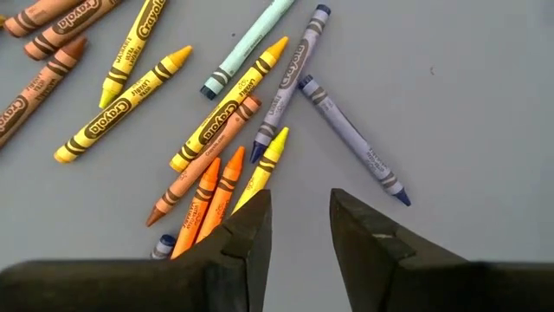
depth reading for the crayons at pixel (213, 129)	15.1 centimetres.
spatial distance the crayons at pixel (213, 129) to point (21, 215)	11.7 centimetres.
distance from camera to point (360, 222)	7.6 centimetres.
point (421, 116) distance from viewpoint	15.8 centimetres.
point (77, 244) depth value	15.6 centimetres.
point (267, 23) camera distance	14.8 centimetres.
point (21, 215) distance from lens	15.4 centimetres.
